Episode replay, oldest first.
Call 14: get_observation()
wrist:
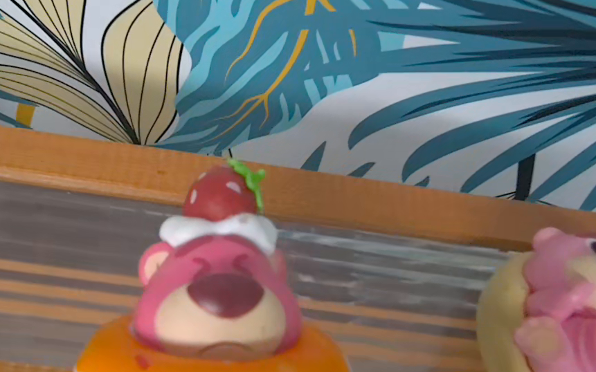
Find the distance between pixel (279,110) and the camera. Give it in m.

Approx. 0.466 meters

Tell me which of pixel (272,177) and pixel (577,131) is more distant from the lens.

Pixel (577,131)

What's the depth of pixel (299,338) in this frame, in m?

Approx. 0.091 meters

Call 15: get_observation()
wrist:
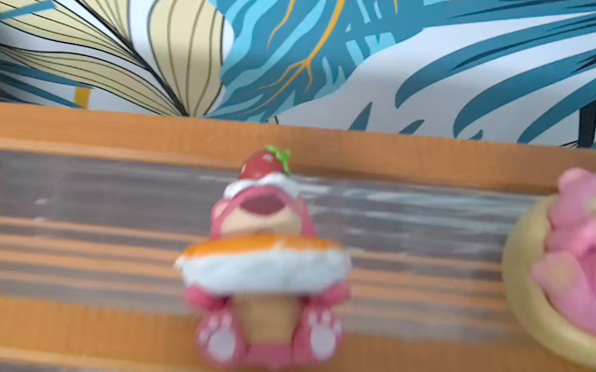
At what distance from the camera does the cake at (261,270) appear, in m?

Approx. 0.132 meters

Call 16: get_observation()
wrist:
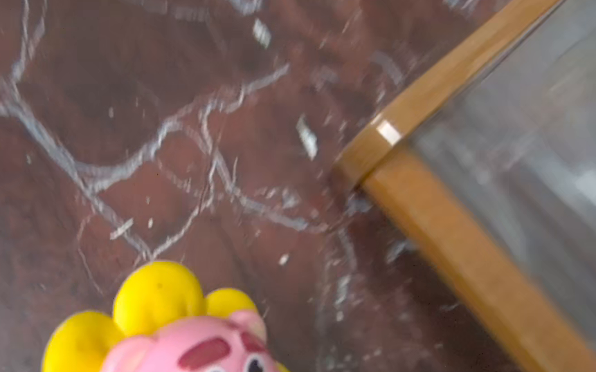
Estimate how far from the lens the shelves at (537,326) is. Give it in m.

Approx. 0.160 meters

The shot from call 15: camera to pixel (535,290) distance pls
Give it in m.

Approx. 0.175 meters

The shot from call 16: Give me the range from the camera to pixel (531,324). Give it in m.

Approx. 0.160 meters

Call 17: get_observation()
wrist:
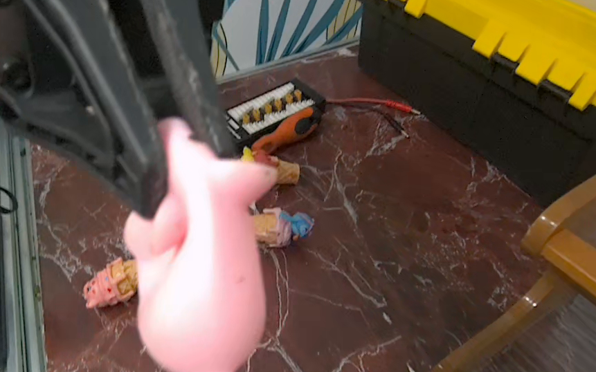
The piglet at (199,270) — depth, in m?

Approx. 0.075 meters

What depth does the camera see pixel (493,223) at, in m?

Approx. 0.530 meters

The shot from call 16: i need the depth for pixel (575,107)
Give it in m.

Approx. 0.232 meters

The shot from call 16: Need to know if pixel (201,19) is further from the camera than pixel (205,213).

Yes

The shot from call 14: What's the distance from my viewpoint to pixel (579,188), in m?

Approx. 0.501 meters

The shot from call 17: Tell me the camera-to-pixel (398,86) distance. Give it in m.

Approx. 0.674 meters

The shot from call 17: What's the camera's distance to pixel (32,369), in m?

Approx. 0.384 meters

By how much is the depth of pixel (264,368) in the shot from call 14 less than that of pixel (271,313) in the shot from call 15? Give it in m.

0.059 meters

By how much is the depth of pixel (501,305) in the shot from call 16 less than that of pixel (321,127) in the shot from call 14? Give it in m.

0.318 meters

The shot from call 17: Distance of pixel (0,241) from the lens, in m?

Approx. 0.474 meters

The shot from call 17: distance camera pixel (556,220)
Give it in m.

Approx. 0.293 meters

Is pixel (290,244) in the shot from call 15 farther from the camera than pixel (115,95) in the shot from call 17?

Yes

